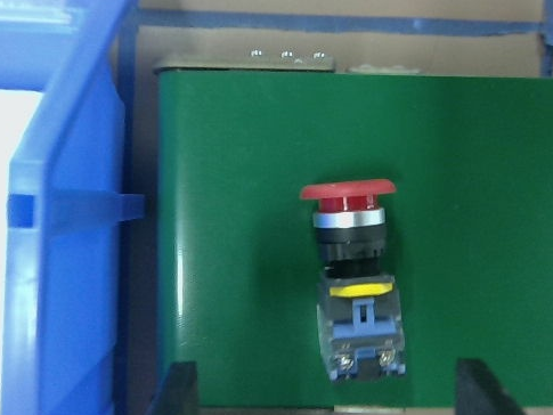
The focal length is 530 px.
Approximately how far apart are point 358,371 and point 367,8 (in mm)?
204

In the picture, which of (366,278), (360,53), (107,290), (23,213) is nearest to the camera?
(23,213)

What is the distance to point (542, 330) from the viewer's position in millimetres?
252

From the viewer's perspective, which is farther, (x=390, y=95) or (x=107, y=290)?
(x=107, y=290)

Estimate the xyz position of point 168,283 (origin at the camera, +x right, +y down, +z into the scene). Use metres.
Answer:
(-0.050, 0.035, 0.246)

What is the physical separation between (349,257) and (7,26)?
183 mm

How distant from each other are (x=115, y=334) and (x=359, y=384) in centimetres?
14.5

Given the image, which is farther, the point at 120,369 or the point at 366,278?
the point at 120,369

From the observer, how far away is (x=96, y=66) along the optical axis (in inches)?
8.22

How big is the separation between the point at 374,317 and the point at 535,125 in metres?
0.12

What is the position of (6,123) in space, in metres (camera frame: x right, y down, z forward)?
(-0.139, -0.043, 0.276)

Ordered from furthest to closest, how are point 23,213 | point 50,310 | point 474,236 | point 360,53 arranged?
point 360,53 → point 474,236 → point 50,310 → point 23,213

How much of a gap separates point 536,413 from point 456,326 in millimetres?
124

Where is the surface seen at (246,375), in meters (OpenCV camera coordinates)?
(-0.014, 0.078, 0.250)

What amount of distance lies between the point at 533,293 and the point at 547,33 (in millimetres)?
162

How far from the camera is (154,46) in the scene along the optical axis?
0.31 meters

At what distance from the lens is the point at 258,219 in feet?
0.81

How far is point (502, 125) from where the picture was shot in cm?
24.7

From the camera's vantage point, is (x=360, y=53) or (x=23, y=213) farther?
(x=360, y=53)

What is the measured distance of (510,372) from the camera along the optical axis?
25.3 centimetres

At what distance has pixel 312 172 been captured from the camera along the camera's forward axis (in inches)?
9.60

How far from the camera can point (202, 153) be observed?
0.24m

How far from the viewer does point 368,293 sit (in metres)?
0.23
